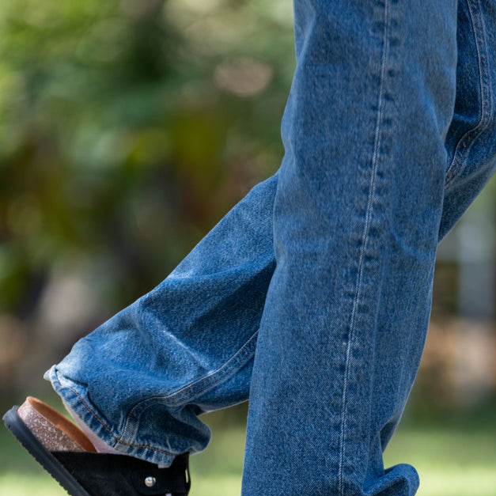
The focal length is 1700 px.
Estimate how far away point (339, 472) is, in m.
1.463
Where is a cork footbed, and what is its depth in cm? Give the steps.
Pixel: (62, 424)
Endpoints: (28, 396), (96, 452)
Apparent span = √((96 - 28)² + (452 - 396)²) = 88 px
Actual span ≈ 8.3 cm
Distance from the camera = focal length × actual span / apparent span = 1700 × 8.3 / 88 = 160.3 cm
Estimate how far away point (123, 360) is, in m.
1.580
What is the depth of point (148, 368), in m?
1.572
